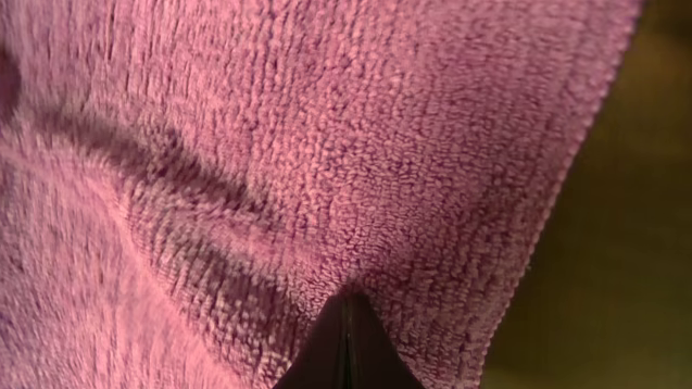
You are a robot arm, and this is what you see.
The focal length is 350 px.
- Are the camera and the spot at 515,126 separated by more than 160 mm? True or false?
- false
- Which is nearer to us in this shot, the spot at 455,168 or the spot at 71,42?
- The spot at 455,168 sits closer.
- Straight-line distance, the spot at 455,168 to the spot at 443,201?
- Roughly 8 mm.
